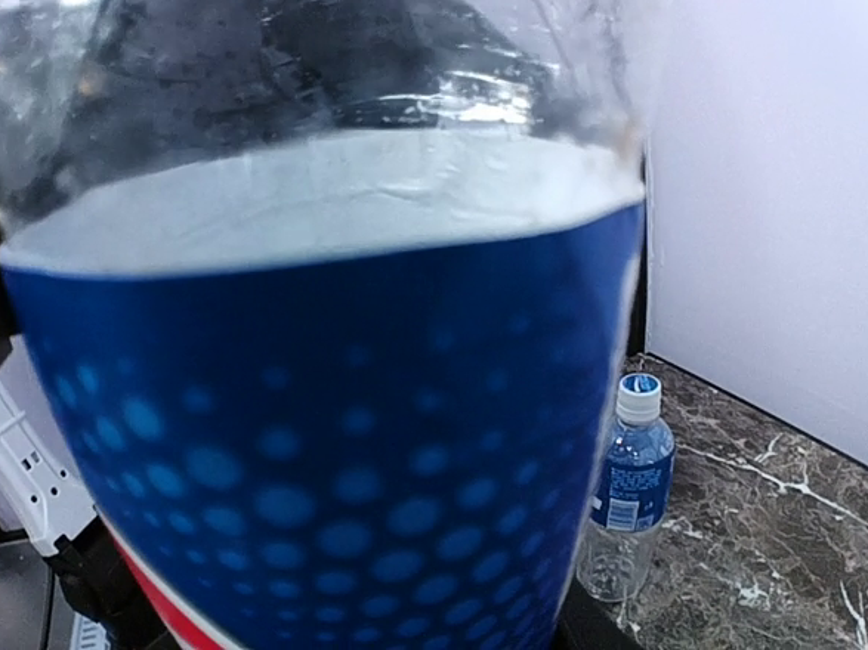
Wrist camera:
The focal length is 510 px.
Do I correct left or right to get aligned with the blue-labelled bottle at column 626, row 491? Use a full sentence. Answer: The lateral correction needed for the blue-labelled bottle at column 626, row 491 is to the right.
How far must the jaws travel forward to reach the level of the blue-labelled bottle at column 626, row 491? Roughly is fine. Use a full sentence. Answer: Only counting the approach direction, the blue-labelled bottle at column 626, row 491 is forward of the fingertip plane by 0.16 meters.
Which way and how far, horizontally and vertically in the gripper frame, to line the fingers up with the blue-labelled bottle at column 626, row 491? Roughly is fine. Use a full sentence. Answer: The sideways and vertical offset from the gripper's axis to the blue-labelled bottle at column 626, row 491 is 0.16 meters right and 0.17 meters down.
